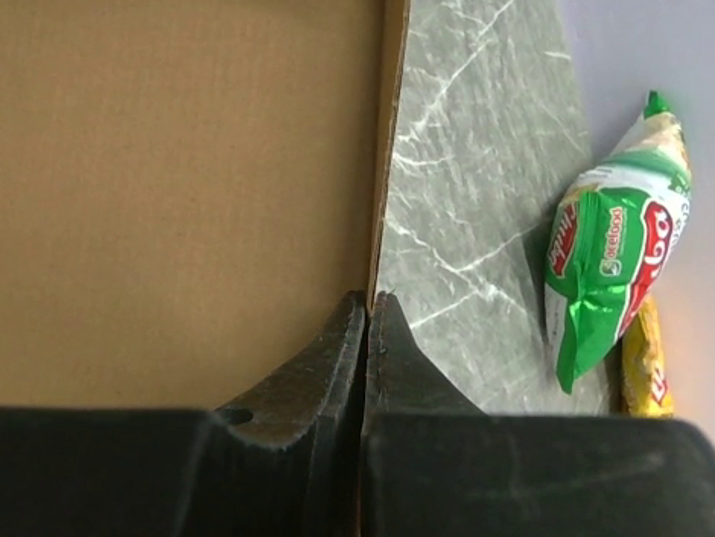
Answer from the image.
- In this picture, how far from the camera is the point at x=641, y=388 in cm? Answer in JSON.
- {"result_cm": 59.6}
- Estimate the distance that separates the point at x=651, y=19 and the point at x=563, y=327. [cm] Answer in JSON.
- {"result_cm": 31.0}
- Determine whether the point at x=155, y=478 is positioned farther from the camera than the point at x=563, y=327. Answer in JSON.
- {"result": false}
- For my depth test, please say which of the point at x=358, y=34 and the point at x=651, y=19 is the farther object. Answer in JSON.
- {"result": "point at x=651, y=19"}
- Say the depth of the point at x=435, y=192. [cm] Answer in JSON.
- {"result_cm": 39.2}
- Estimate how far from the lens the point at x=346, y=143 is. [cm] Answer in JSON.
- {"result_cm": 16.7}
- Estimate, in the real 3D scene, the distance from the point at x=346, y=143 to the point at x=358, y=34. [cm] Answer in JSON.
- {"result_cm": 3.3}
